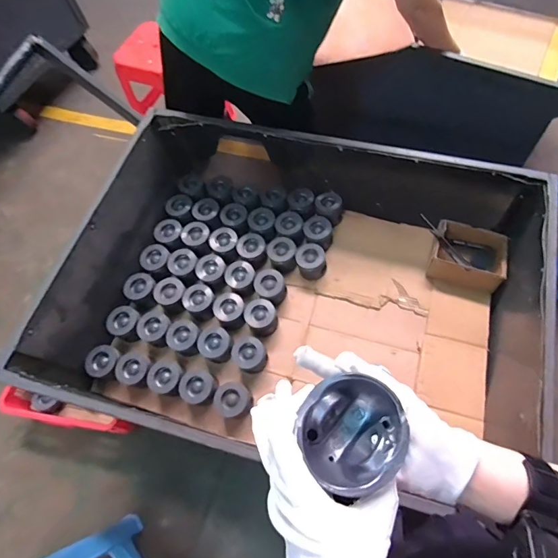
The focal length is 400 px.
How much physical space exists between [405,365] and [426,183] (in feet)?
2.594

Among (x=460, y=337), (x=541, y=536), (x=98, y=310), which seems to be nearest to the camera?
(x=541, y=536)

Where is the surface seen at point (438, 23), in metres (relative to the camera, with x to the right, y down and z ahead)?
(0.437, -0.702, 1.030)

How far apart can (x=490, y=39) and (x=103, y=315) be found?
1.685 metres

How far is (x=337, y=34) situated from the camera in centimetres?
122.4

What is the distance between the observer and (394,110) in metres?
1.544

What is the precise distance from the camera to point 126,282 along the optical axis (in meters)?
1.191

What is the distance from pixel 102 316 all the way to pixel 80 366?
0.482 ft

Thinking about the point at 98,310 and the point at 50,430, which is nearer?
the point at 98,310

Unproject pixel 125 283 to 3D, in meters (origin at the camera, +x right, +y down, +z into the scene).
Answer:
(-0.435, 0.010, 1.189)

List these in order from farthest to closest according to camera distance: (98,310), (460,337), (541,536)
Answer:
(98,310)
(460,337)
(541,536)

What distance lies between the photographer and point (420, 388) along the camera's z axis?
1025 millimetres

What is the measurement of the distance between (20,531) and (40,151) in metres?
1.561

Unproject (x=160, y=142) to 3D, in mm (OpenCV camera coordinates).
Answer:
(-338, -396, 1166)

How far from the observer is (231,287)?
3.777 ft

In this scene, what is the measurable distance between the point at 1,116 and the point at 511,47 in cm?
220.6

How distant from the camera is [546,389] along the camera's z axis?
0.692 metres

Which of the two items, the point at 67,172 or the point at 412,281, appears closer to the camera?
the point at 412,281

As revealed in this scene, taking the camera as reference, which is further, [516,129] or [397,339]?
[516,129]

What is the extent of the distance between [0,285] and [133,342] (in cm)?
86.2

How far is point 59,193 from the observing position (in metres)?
1.855

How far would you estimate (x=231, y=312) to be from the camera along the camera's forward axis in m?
1.123

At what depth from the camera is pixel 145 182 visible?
1.159m
